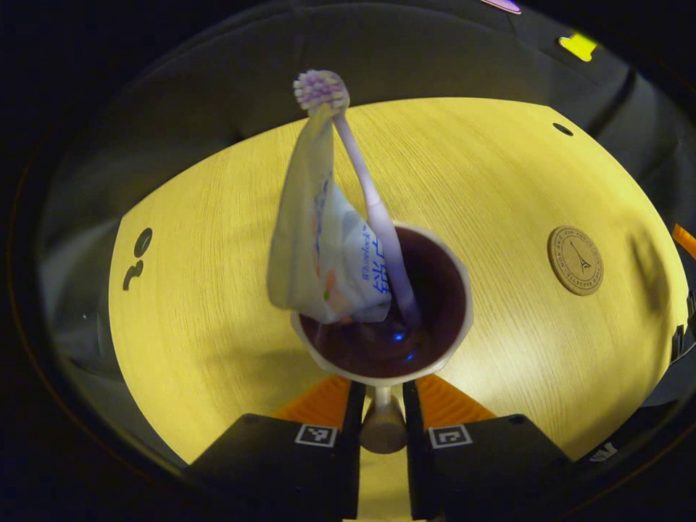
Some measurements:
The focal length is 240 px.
[request] Next, the distance between the white cup at pixel <456, 289> and the round wooden coaster at pixel <576, 260>. [meters]
[reply] around 0.204 metres
[request] Next, the distance between point <299, 412> and point <460, 241>. [meters]
[reply] around 0.201 metres
[request] Next, the distance between point <352, 387> and point <231, 380>. [meters]
[reply] around 0.149 metres
[request] Next, the distance between point <468, 312> and point <525, 213>. [meters]
[reply] around 0.200 metres
